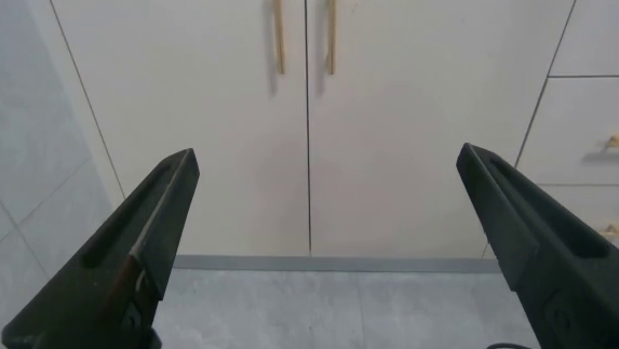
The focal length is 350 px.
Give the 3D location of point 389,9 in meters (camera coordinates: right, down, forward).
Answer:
(0.123, -0.254, 0.533)

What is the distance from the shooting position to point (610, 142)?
66.6cm

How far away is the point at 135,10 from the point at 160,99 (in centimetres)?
15.2

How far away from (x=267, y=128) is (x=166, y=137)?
0.201 m

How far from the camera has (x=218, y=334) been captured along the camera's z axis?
817 mm

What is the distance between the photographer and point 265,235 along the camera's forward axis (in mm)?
827

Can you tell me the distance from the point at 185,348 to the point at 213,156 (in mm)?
454

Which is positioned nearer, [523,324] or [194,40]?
[194,40]

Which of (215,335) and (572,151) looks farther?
(215,335)

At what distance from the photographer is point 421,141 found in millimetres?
666

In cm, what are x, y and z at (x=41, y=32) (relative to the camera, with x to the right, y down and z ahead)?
(-44.8, -23.7, 56.7)

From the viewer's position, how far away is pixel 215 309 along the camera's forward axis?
0.869 metres

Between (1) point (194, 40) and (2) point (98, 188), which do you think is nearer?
(1) point (194, 40)

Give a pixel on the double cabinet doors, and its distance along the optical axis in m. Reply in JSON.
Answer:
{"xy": [307, 105], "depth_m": 0.632}

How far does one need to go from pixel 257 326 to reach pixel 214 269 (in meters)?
0.205

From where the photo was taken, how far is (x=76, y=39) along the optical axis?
573mm

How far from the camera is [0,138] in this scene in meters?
0.507

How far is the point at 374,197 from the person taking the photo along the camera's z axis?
74.9 centimetres
